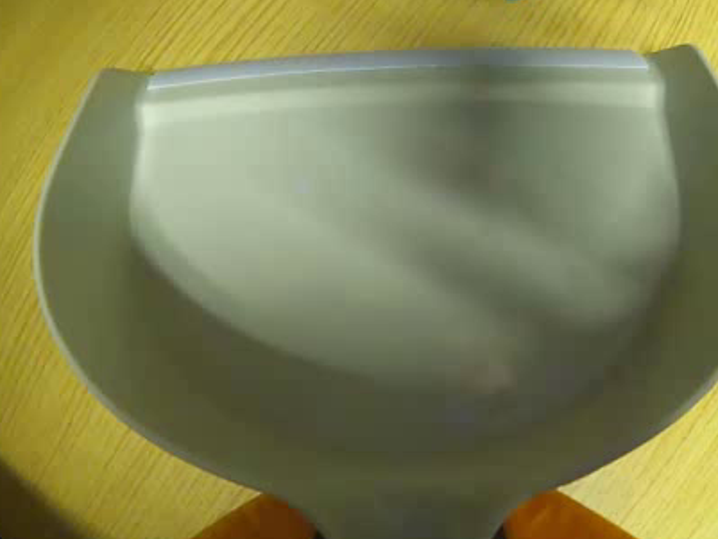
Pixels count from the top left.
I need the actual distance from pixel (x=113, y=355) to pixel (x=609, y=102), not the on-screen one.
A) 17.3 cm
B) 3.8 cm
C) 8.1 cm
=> A)
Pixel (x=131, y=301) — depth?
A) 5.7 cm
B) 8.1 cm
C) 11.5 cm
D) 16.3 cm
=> D)
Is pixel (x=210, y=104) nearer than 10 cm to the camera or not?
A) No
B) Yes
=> A)
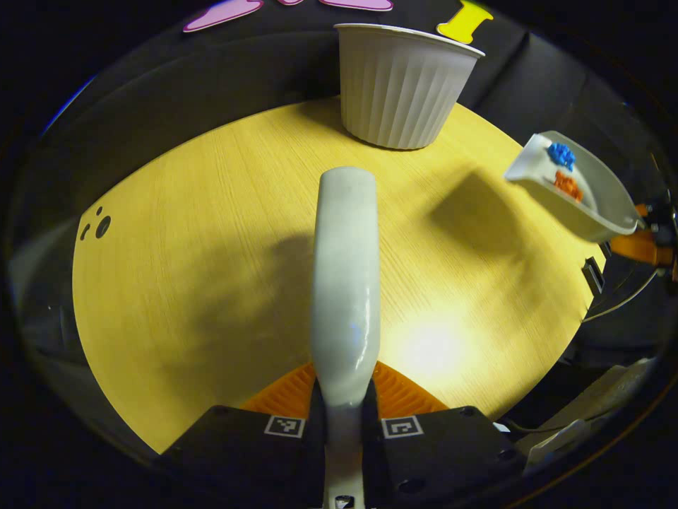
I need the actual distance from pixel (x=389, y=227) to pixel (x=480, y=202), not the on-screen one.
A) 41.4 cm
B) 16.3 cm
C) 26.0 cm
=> B)
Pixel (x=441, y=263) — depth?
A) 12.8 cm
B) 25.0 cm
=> B)
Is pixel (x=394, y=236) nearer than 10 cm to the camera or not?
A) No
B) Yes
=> A)
